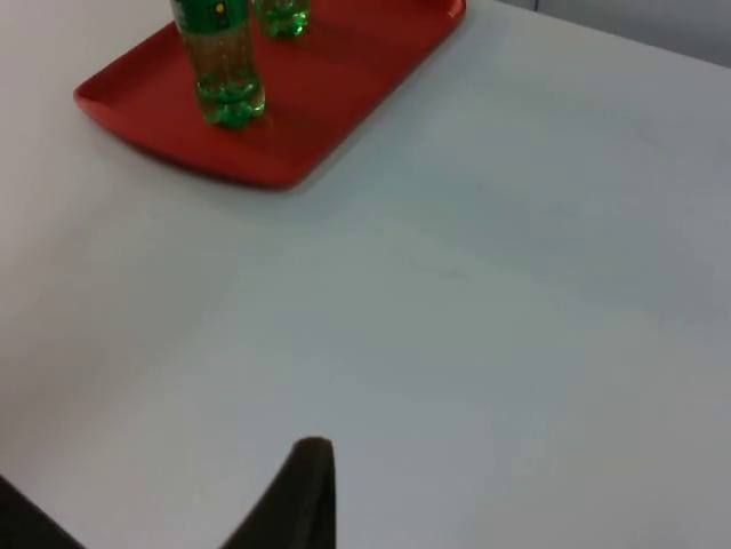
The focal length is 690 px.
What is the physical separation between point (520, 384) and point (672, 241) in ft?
0.597

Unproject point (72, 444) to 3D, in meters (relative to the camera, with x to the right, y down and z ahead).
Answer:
(-0.183, 0.094, 0.442)

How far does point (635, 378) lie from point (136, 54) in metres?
0.560

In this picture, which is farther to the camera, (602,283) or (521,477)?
(602,283)

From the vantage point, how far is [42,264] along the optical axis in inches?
21.39

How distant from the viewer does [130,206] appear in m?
0.583

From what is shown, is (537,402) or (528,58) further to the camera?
(528,58)

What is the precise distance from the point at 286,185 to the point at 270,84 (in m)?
0.150

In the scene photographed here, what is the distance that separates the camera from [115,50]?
738mm

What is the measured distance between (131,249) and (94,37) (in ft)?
1.100

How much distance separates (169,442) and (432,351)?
18.1 cm

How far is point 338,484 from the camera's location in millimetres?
417

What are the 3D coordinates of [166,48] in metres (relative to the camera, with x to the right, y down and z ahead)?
(-0.205, -0.254, 0.726)

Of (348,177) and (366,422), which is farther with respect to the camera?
(348,177)

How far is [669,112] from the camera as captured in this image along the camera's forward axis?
2.089 ft

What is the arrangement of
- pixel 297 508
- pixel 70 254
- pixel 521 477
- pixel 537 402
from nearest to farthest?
pixel 297 508, pixel 521 477, pixel 537 402, pixel 70 254

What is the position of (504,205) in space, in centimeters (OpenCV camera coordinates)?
(11.4, -7.3, 56.7)

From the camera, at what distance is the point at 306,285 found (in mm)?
520

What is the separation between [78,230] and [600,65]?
50.8 cm

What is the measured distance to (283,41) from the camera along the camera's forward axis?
28.86 inches

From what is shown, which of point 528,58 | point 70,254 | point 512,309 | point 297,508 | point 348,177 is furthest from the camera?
point 528,58

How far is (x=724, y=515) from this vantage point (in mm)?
397

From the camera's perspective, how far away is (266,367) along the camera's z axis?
47.3 cm
